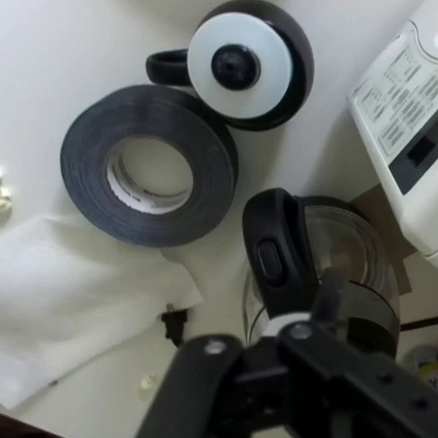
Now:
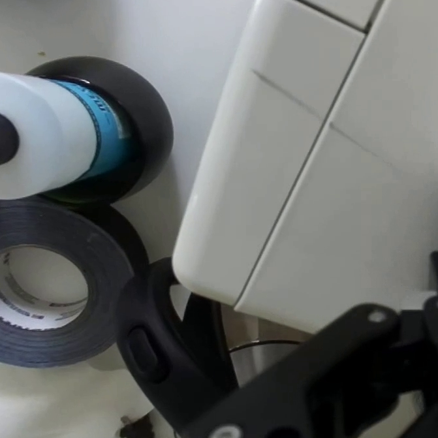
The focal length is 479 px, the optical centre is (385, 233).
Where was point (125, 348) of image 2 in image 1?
[255, 253]
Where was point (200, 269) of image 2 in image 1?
[422, 228]
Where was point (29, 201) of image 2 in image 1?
[175, 103]
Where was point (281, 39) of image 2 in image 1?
out of view
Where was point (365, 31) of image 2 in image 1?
out of view
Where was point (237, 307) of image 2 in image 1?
[429, 257]
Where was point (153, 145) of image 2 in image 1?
[305, 97]
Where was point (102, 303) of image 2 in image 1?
[198, 206]
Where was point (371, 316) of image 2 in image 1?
on the gripper
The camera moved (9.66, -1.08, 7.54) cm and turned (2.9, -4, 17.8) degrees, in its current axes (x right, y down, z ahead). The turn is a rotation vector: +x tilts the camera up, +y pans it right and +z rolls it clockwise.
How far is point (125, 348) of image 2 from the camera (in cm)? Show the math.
Match in image 1: (255, 253)
Lens distortion: small
With the camera's turn undone = (255, 253) rotated by (-2.9, 4, -17.8) degrees = (305, 310)
Parallax in x = 305 − 125 = 180 px
Pixels from centre = 305 − 385 = -80 px
Depth = (focal length × move right − pixels from centre × move ahead) / parallax = (479 × 9.66 − (-80) × 7.54) / 180 = (4627.14 − (-603.2)) / 180 = 5230.34 / 180 = 29.1 cm
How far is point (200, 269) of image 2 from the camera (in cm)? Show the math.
Match in image 1: (422, 228)
Lens distortion: small
With the camera's turn undone = (422, 228) rotated by (-2.9, 4, -17.8) degrees = (456, 236)
Parallax in x = 456 − 200 = 256 px
Pixels from centre = 456 − 385 = 71 px
Depth = (focal length × move right − pixels from centre × move ahead) / parallax = (479 × 9.66 − 71 × 7.54) / 256 = (4627.14 − 535.34) / 256 = 4091.8 / 256 = 16.0 cm
